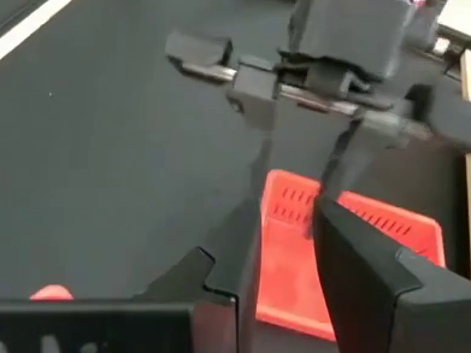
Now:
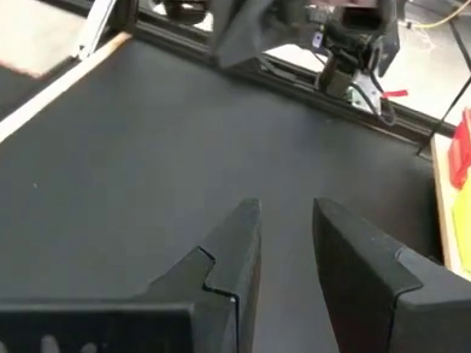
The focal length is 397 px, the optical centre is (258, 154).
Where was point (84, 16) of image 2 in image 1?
out of view
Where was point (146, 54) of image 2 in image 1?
out of view
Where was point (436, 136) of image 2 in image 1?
[467, 53]
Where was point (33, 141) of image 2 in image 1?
[45, 50]
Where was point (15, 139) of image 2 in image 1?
[27, 47]
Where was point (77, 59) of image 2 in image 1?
out of view
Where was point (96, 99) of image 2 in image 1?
[108, 7]
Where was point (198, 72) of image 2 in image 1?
out of view
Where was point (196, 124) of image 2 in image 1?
[213, 36]
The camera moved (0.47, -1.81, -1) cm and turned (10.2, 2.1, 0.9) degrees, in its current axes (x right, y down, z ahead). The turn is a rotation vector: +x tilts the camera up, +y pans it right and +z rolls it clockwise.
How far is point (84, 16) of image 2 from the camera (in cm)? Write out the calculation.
In image 1: out of view, so can't triangulate
Estimated depth ≈ 64.2 cm
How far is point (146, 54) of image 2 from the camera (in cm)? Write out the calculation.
In image 1: out of view, so can't triangulate
Estimated depth ≈ 61.0 cm
